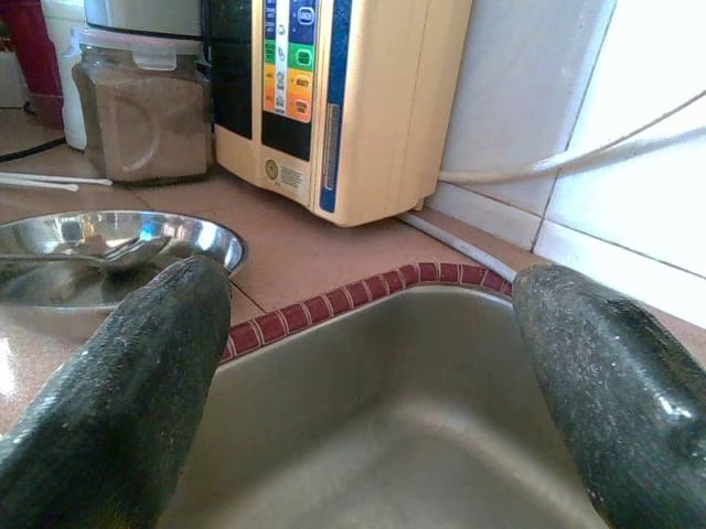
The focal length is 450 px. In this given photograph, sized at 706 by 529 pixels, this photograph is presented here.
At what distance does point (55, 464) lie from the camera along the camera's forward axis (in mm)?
50

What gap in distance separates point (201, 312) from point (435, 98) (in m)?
0.367

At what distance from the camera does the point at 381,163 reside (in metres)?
0.374

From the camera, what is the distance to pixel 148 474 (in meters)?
0.061

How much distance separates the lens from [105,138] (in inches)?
16.81

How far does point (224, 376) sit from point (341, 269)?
0.129 metres

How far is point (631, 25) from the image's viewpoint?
0.329 meters

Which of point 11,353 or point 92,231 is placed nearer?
point 11,353

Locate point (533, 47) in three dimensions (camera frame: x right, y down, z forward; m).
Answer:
(0.162, -0.183, 0.383)

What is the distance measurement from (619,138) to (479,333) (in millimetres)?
187

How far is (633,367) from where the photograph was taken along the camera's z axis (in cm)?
6.3

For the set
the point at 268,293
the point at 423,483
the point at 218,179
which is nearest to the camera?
the point at 268,293

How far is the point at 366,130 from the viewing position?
348mm

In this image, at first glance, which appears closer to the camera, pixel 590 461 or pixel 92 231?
pixel 590 461

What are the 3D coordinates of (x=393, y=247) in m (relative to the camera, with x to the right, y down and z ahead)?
(0.040, -0.009, 0.398)

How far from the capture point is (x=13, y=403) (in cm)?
19.8

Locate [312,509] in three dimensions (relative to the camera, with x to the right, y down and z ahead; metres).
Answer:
(-0.028, 0.192, 0.331)

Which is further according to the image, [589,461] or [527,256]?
[527,256]

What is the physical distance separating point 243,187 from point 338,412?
0.266m

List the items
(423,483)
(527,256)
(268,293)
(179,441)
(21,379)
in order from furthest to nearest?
(527,256) → (423,483) → (268,293) → (21,379) → (179,441)

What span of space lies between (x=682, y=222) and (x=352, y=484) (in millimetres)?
328

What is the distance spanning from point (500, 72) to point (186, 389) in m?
0.423

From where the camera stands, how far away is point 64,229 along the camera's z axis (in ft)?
1.010
